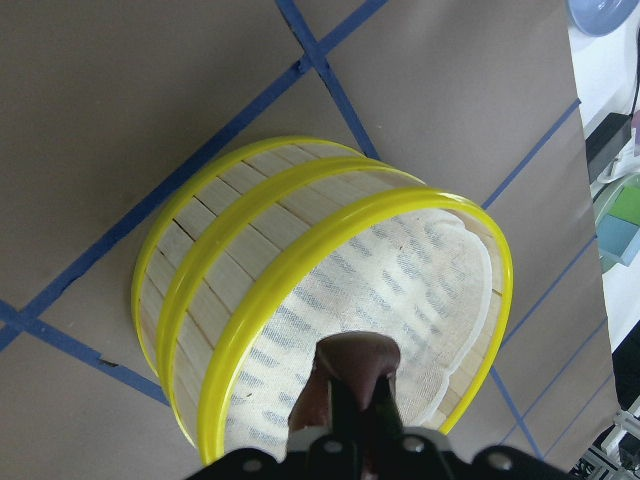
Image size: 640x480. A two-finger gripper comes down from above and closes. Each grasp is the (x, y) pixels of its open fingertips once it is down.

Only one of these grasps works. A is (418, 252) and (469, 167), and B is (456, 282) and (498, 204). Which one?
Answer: A

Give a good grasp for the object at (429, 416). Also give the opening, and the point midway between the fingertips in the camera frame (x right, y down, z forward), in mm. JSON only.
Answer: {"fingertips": [[416, 232], [447, 169]], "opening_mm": 41, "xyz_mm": [63, -22, 274]}

